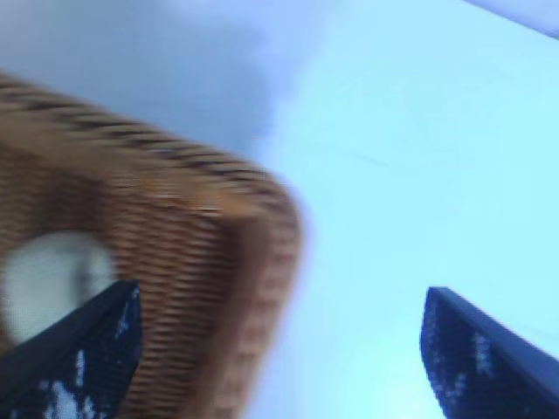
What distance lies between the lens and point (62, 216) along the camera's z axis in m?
0.259

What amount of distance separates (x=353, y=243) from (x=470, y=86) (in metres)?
0.117

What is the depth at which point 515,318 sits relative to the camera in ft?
0.864

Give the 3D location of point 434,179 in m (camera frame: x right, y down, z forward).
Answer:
(0.090, -0.012, 0.267)

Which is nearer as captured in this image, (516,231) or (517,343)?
(517,343)

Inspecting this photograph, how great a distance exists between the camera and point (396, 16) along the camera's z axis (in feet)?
0.892

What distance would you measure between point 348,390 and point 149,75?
8.53 inches

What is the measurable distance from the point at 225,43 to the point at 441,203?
15.9 centimetres

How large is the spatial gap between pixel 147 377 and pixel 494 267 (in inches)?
8.30

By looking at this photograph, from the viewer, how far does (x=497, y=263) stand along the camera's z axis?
26.5 centimetres

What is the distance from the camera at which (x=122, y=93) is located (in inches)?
10.28

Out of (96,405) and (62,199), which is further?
(62,199)

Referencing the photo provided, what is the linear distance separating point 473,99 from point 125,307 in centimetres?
23.8

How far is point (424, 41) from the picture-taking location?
0.271 m

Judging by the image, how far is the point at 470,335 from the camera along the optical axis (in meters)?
0.096

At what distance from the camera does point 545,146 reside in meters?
0.268

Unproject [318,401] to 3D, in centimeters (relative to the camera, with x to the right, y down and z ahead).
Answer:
(2.1, 11.7, 26.2)

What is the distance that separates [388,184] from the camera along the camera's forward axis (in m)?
0.267

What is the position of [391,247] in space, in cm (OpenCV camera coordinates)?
(6.5, 2.8, 26.5)

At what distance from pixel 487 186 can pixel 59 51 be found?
0.262 meters
